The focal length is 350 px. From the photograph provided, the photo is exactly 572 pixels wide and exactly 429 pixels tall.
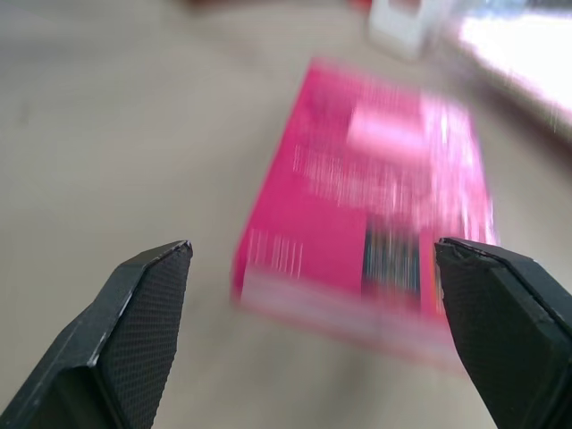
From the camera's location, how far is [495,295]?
0.234 feet

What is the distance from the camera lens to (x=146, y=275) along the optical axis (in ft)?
0.241

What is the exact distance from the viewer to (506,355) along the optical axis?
2.69 inches

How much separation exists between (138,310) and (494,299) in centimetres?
7.2

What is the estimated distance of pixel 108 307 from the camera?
0.065m

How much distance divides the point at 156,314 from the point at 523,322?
7.2 centimetres

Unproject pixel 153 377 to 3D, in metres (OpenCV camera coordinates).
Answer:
(-0.026, 0.034, 0.072)

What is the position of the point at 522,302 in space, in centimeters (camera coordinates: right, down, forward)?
(4.5, 1.6, 6.5)

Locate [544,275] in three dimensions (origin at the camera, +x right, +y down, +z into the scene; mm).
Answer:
(52, 12, 69)

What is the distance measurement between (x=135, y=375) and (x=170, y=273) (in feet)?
0.086

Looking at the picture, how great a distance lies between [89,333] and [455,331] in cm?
8.2

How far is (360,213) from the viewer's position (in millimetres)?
155

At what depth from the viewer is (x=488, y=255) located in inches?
3.07

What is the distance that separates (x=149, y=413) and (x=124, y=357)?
0.054 feet

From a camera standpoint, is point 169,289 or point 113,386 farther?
point 169,289

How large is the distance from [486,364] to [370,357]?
0.074 metres

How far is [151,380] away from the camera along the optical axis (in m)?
0.071

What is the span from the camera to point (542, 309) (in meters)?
0.063

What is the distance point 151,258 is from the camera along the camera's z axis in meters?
0.081

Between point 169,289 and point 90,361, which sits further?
point 169,289
